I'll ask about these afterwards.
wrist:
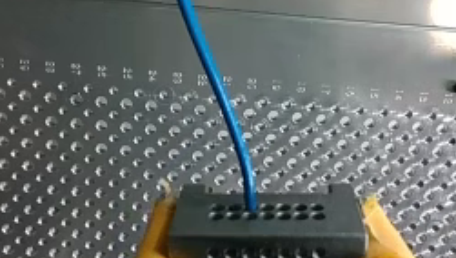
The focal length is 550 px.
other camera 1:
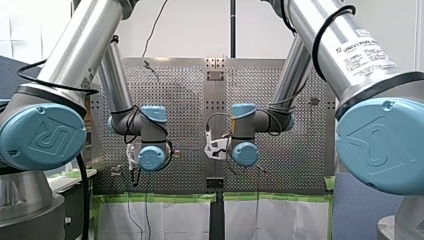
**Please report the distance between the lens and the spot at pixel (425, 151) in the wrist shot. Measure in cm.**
44.9 centimetres

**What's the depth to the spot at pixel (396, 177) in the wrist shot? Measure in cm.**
45.7 centimetres

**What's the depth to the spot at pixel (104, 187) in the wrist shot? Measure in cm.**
47.1 centimetres

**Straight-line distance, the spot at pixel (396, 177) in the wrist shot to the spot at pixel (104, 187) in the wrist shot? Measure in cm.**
24.9 centimetres

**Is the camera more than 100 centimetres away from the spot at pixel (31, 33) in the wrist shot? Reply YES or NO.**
NO

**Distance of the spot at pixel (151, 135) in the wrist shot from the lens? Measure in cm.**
45.6 centimetres

